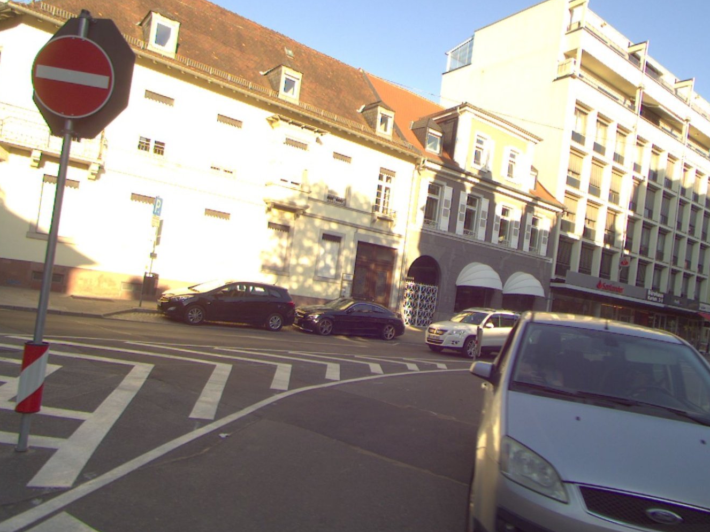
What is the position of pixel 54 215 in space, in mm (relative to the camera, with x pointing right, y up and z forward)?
(-10008, 1600, 18006)

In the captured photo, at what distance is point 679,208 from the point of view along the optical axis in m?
44.3

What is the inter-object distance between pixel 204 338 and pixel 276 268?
971 centimetres

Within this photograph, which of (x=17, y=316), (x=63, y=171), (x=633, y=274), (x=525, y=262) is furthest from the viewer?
(x=633, y=274)

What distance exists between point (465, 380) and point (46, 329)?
8859mm

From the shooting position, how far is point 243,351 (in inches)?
450

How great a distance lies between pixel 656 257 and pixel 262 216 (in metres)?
34.0

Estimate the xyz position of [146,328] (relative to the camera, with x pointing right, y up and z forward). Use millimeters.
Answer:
(-5352, -1549, 13705)

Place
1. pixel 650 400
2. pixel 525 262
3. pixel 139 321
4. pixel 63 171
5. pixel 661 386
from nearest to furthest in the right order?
pixel 650 400 → pixel 661 386 → pixel 139 321 → pixel 63 171 → pixel 525 262

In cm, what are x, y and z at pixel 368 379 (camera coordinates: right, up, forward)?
(27, -209, 1005)

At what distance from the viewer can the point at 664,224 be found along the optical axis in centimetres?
4203

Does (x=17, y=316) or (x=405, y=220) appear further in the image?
(x=405, y=220)

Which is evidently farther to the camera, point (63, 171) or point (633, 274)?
point (633, 274)

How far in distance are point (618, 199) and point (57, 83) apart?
4090 centimetres

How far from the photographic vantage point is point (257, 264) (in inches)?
865

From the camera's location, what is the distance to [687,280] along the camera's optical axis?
46133 millimetres

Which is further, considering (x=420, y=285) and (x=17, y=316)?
(x=420, y=285)

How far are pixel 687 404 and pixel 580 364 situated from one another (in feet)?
6.33

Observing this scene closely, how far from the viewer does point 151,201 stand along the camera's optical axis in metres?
19.7

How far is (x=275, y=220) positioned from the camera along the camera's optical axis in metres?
22.4

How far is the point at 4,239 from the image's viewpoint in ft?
56.1

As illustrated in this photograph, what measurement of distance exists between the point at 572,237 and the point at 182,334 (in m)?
28.9

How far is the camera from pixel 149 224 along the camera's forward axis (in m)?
19.7
